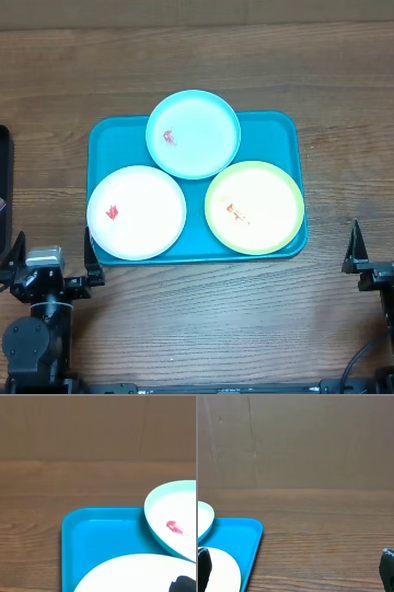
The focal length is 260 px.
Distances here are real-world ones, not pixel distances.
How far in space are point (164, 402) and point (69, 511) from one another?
0.324 meters

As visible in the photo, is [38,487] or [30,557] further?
[38,487]

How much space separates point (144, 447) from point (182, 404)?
0.114 m

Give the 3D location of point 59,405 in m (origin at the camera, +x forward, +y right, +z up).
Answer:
(0.560, -0.083, 0.190)

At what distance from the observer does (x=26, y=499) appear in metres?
0.452

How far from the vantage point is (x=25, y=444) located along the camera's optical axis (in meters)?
0.594

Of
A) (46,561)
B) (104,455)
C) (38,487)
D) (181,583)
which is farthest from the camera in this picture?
(104,455)

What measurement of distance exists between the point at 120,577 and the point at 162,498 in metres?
0.166

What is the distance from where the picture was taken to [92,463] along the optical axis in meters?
0.602

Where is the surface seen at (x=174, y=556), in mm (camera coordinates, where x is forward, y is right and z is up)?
(347, 92, -77)

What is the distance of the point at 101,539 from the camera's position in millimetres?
373

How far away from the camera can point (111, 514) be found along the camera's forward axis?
0.412 meters

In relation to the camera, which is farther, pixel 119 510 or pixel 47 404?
pixel 47 404

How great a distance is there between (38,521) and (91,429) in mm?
281

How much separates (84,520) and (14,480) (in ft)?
0.635

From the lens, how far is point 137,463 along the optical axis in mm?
614

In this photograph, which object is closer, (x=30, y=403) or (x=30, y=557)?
(x=30, y=557)

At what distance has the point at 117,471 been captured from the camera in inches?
22.46

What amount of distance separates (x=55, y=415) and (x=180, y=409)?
0.864 ft

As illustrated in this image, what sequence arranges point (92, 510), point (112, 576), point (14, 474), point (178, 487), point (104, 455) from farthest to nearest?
point (104, 455)
point (14, 474)
point (178, 487)
point (92, 510)
point (112, 576)

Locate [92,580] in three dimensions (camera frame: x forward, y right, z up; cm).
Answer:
(28.2, -0.7, -9.2)

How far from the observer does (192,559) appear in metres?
0.328

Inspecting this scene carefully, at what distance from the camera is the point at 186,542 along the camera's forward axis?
36.6 cm
